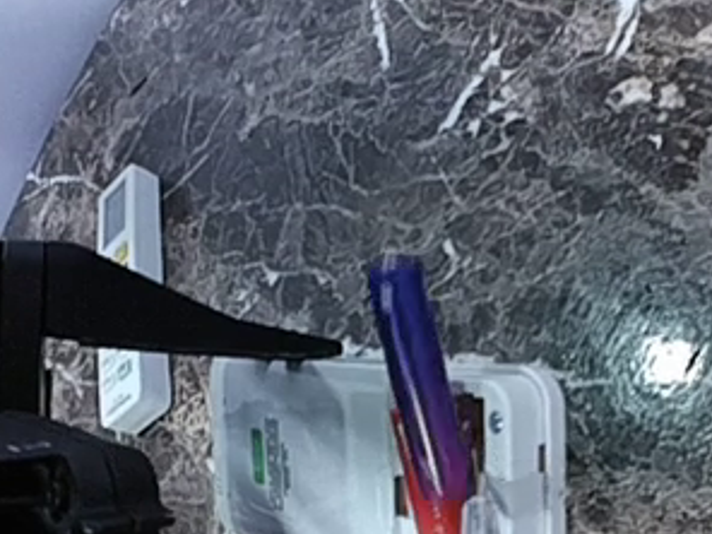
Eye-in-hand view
<question>The spot at column 405, row 25 or the spot at column 556, row 414: which one is farther away from the camera?</question>
<answer>spot at column 405, row 25</answer>
<question>Going by depth from the camera, is the spot at column 455, row 347 the nearer one relative to the spot at column 282, row 390? Reply YES or NO.</question>
<answer>NO</answer>
<question>Estimate depth: the spot at column 287, row 280. Use inches. Number only.</question>
<answer>13.4</answer>
<question>the depth at the spot at column 277, row 443? Use inches. Number only.</question>
<answer>8.1</answer>
<question>What distance separates the spot at column 203, row 176 from the camera? Use inches. Number only.</question>
<answer>16.5</answer>
